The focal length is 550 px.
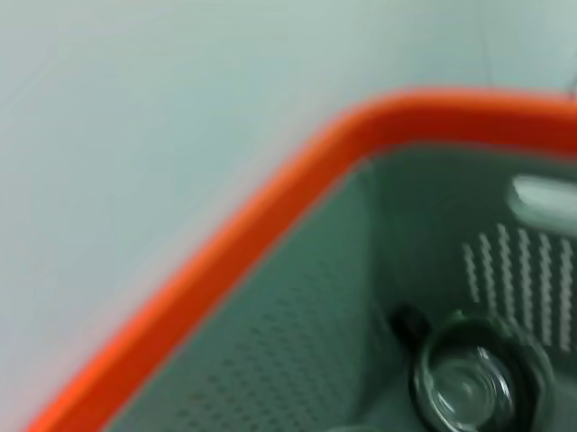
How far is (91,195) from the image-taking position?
0.680 feet

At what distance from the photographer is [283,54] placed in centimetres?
24.8

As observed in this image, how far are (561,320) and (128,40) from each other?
26.3 cm

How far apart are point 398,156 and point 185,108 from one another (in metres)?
0.108

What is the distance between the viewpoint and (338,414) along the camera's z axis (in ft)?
1.118

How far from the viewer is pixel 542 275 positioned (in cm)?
28.8

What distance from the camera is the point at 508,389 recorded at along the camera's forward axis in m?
0.320

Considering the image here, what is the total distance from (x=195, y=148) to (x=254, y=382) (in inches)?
4.90

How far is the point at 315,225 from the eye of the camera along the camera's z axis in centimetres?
26.7

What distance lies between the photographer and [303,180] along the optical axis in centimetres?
25.3

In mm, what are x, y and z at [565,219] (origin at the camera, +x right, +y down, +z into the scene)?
(131, 0, 257)

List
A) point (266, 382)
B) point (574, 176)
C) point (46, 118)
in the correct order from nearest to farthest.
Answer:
point (46, 118), point (574, 176), point (266, 382)

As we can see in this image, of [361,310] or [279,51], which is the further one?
[361,310]

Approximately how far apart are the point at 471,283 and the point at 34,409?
23.7 cm

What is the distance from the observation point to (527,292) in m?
0.304

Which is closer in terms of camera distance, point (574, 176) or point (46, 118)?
point (46, 118)

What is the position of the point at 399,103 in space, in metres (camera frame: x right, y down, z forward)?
(0.054, -0.053, 0.252)

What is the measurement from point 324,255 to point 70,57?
0.149 metres

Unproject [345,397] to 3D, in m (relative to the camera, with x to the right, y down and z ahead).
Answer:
(0.039, 0.110, 0.340)

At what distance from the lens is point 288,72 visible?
0.829 ft

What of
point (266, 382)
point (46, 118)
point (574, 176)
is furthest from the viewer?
point (266, 382)

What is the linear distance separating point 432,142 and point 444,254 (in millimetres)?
83

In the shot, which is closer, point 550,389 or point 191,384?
point 191,384
